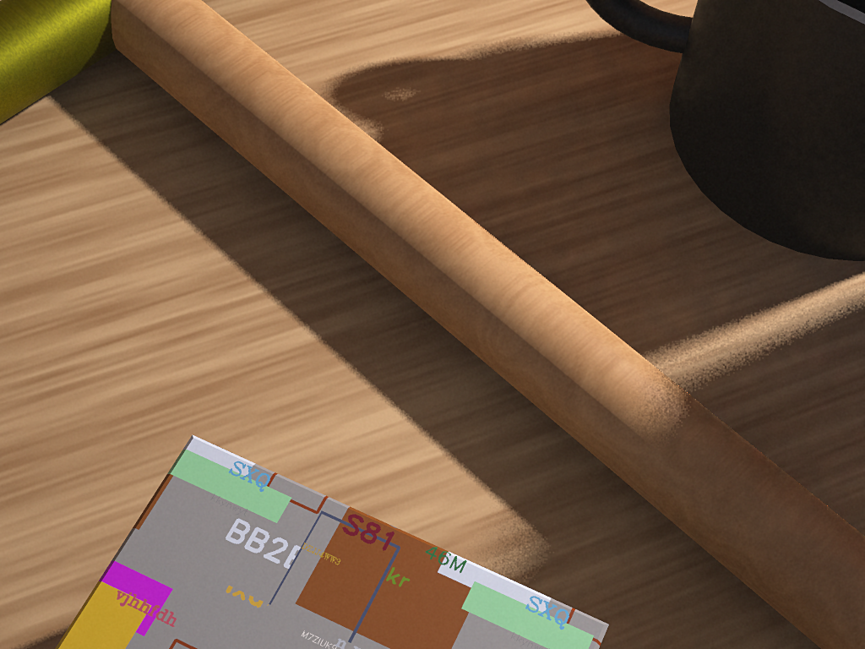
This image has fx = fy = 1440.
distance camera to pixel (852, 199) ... 35.7cm.
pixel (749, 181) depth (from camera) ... 36.9cm.
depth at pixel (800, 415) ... 35.2cm.
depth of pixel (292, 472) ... 33.7cm.
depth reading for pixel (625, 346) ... 33.3cm.
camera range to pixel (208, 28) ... 37.6cm.
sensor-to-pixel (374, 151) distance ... 35.9cm.
